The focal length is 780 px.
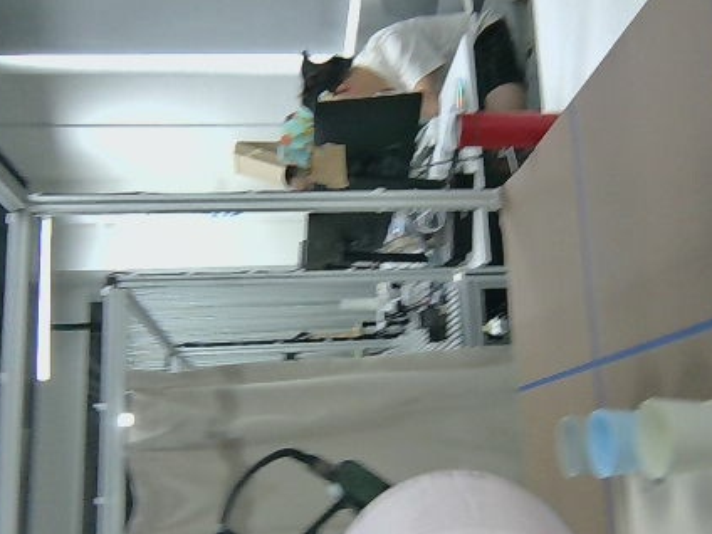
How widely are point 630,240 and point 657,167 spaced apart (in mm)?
113

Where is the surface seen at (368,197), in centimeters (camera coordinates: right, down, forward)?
(2.5, -13.5, 152.8)

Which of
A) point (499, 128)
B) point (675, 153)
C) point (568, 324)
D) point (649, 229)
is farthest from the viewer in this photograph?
point (499, 128)

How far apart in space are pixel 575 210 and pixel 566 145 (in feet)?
0.366

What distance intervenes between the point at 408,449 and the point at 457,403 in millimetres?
177

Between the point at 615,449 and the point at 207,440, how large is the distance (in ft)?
4.418

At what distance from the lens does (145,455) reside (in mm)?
1950

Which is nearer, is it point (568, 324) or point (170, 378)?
point (568, 324)

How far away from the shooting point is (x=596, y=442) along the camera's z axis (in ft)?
2.868

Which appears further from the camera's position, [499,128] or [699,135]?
[499,128]

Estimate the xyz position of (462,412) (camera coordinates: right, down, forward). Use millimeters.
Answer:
(283, 387, 2033)

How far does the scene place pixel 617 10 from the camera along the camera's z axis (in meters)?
1.252

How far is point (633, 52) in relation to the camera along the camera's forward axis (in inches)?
38.19

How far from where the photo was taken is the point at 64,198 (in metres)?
1.497

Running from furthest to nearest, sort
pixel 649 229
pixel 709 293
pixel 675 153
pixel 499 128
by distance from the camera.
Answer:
pixel 499 128, pixel 649 229, pixel 675 153, pixel 709 293

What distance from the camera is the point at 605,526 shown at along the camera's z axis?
3.478ft

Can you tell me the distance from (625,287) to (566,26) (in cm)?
67.9

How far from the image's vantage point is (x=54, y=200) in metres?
1.492

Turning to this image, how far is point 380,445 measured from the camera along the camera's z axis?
6.557ft

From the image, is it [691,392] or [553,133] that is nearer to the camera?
[691,392]

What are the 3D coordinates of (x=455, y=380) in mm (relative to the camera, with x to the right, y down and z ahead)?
(267, 303, 2050)

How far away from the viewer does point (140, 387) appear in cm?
198.5

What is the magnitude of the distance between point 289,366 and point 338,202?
2.139 ft
